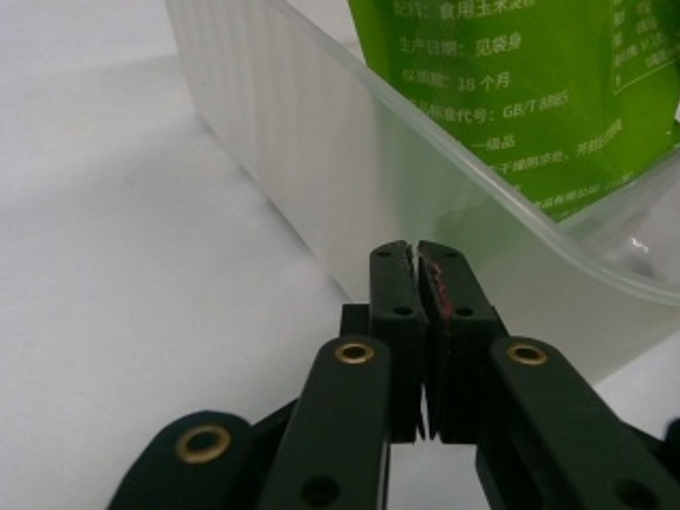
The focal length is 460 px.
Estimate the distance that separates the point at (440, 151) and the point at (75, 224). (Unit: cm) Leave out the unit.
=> 16.1
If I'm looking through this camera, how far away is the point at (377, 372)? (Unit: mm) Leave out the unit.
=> 64
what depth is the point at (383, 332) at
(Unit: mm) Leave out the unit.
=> 74
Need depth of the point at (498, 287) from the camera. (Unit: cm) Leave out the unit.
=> 8.7
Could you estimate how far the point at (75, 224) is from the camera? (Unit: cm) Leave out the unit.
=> 18.6
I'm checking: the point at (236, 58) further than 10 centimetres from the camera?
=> Yes
